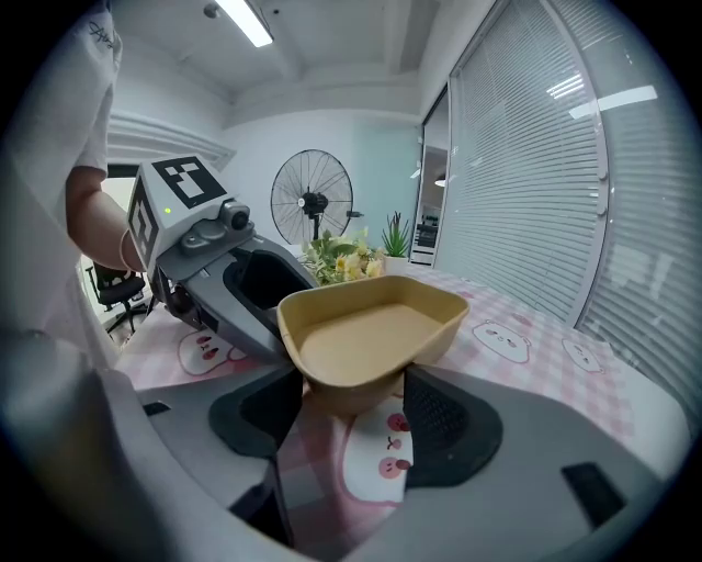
<question>Estimate how far from the lens point (315, 316) is.</question>
<answer>It's about 0.14 metres away.</answer>
<question>Is the container seen at (368, 329) less than 0.3 metres out from the lens?</question>
<answer>yes</answer>
<question>Between the container seen at (368, 329) and point (315, 316), how far is it?</question>
<answer>I get 0.05 metres.</answer>
<question>Give me the range from the camera to point (247, 173).</question>
<answer>The depth is 1.97 metres.</answer>
<question>Distance, point (385, 155) to point (373, 164)?</question>
<answer>Straight line: 0.20 metres.</answer>
<question>Not the pixel distance, the real one: how far is point (247, 173) from point (494, 343)?</question>
<answer>I get 3.03 metres.</answer>
